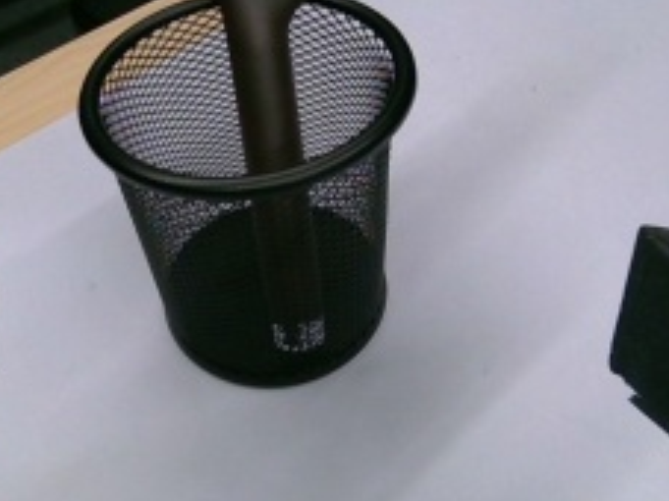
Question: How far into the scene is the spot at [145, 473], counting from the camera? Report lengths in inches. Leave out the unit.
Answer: 7.8

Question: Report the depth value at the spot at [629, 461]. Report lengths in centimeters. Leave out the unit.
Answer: 20.2

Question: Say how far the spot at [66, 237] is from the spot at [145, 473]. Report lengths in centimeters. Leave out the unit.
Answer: 11.4

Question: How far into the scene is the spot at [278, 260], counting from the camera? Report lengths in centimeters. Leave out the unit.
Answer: 16.8

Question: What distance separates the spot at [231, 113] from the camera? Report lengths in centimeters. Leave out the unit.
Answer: 22.3

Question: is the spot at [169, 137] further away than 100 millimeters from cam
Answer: Yes.

